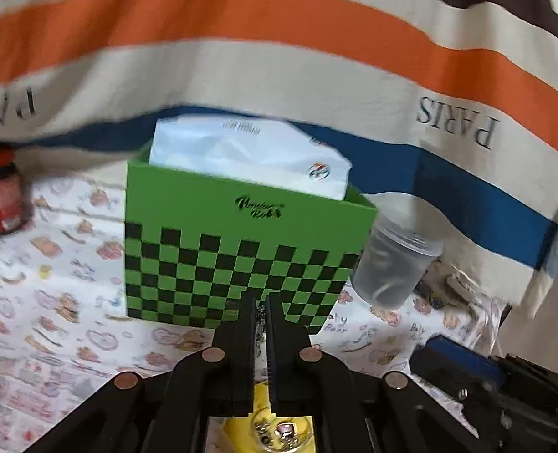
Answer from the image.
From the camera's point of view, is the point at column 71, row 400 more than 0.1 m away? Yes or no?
yes

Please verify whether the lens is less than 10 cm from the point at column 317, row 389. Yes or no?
yes

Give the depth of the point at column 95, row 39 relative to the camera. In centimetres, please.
It's about 16.0 cm away.

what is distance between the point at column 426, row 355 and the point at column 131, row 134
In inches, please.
approx 12.8 in

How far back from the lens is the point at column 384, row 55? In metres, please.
Somewhere near 0.235 m.

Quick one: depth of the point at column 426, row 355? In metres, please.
0.124 m.

